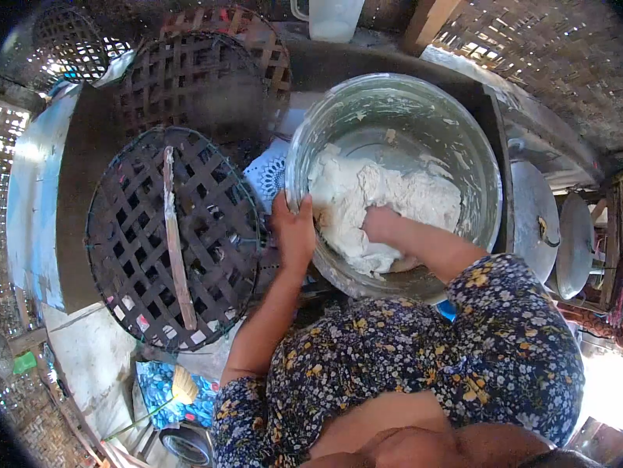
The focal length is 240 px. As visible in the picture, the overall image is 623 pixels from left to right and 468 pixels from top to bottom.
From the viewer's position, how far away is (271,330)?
31.3 cm

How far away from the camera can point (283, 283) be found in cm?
32.4

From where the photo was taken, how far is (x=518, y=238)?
441mm

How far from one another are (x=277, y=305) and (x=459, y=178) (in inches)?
18.52

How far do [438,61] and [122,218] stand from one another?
76.0 cm

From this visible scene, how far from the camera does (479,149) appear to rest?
0.37 m

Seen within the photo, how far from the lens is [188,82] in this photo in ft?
1.14

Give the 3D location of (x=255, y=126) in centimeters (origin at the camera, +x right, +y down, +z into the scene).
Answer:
(-11.0, -20.9, 42.3)

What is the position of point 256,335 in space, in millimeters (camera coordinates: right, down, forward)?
(-79, 142, 311)

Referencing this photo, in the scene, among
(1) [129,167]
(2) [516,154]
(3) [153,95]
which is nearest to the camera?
(1) [129,167]

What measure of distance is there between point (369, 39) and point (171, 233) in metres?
0.57

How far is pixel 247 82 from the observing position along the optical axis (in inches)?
14.69

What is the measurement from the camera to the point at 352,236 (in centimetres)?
43.6

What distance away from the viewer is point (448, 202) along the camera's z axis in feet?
1.44

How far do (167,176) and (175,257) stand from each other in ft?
0.40

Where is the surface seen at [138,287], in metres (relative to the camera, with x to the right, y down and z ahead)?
(-0.287, 0.086, 0.312)

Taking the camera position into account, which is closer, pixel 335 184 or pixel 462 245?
pixel 462 245

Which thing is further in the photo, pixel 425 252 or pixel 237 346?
pixel 425 252

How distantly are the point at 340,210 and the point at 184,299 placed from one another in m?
0.31

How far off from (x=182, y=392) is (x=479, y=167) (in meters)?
1.86

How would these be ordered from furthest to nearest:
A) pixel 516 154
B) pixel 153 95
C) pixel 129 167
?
1. pixel 516 154
2. pixel 153 95
3. pixel 129 167

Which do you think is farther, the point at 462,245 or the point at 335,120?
the point at 335,120

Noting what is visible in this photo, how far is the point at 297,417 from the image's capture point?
0.18 metres
